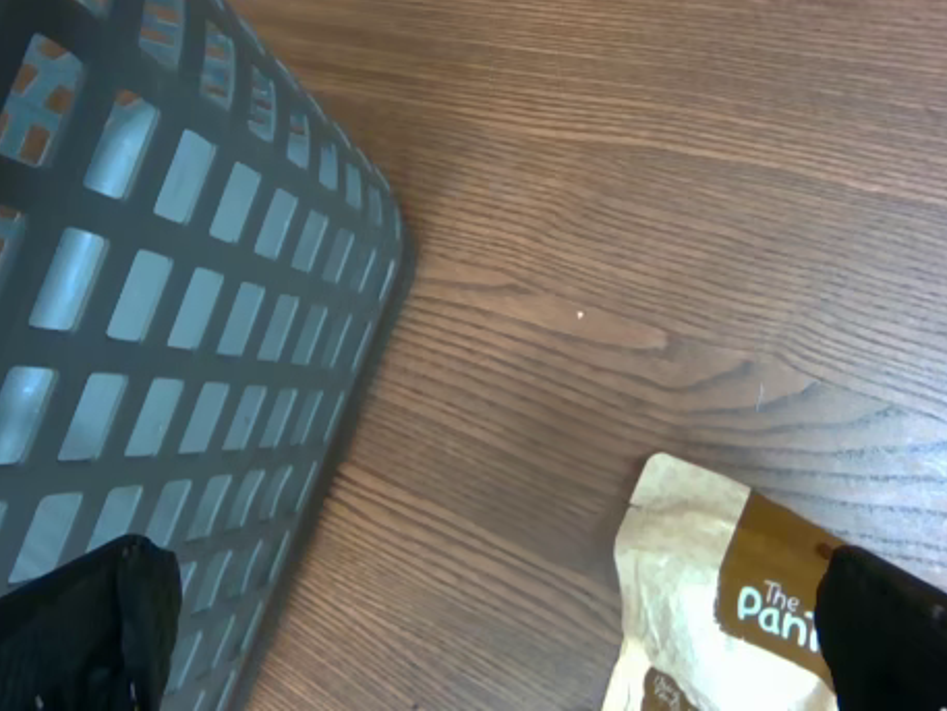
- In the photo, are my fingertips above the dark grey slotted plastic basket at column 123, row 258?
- no
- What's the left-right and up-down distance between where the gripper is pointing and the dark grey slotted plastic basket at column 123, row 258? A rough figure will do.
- 96 millimetres left, 14 millimetres up
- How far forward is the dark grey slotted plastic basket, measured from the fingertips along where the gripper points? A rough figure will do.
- 96 millimetres
